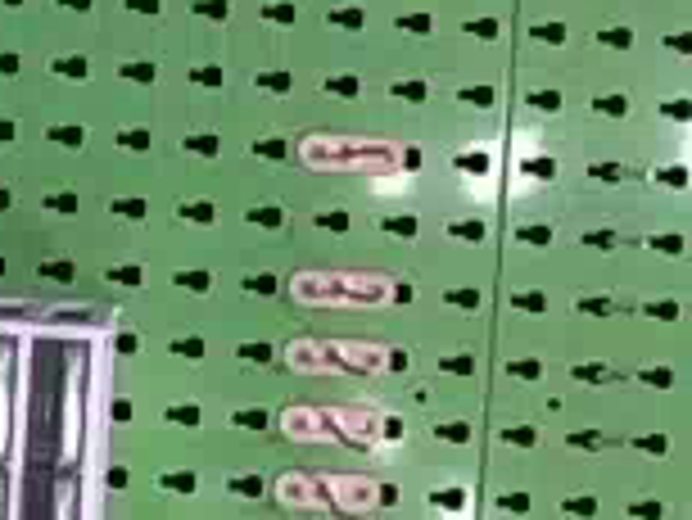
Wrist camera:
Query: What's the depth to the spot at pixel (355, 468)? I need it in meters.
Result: The depth is 0.742 meters.
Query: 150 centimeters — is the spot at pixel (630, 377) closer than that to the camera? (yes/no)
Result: yes
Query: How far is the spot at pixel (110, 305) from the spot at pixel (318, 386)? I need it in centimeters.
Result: Best guess: 16.5 centimeters.
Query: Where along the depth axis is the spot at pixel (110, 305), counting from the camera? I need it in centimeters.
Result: It's roughly 68.5 centimeters from the lens.
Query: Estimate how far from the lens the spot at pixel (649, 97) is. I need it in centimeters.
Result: About 76.8 centimeters from the camera.
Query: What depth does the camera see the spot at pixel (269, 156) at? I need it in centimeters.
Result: I'd estimate 75.0 centimeters.
